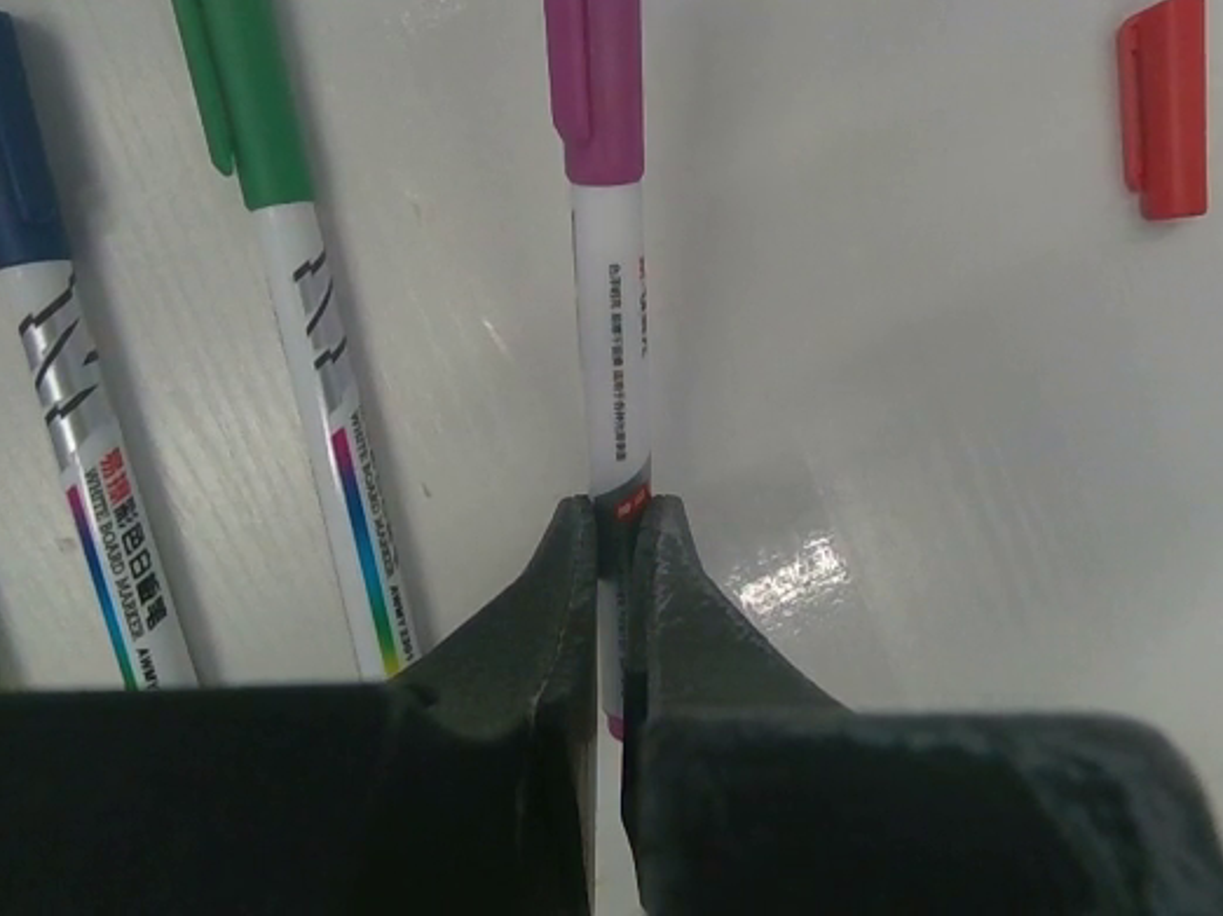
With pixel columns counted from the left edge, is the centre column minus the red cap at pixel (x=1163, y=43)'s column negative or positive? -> Negative.
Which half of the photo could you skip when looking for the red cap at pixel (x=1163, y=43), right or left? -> Left.
